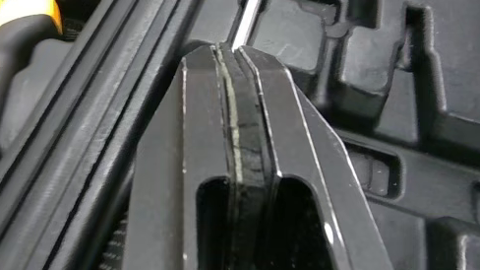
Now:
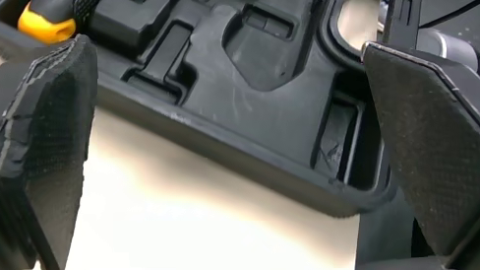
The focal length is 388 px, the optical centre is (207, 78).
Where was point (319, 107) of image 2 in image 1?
out of view
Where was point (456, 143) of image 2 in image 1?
on the gripper
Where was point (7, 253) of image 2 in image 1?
on the gripper
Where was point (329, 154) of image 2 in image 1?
out of view
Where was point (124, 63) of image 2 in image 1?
out of view
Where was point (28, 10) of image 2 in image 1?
out of view
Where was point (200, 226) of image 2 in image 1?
out of view
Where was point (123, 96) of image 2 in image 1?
out of view
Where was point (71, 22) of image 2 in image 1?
out of view
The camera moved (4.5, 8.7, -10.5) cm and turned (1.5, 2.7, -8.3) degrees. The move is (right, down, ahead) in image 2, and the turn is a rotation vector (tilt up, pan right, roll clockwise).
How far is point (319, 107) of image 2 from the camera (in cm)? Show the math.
Match in image 1: out of view, so can't triangulate
Depth by eye ≈ 16.7 cm
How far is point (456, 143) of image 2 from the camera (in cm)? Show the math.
Match in image 1: it moves with the camera, so can't triangulate
Depth by eye ≈ 6.5 cm
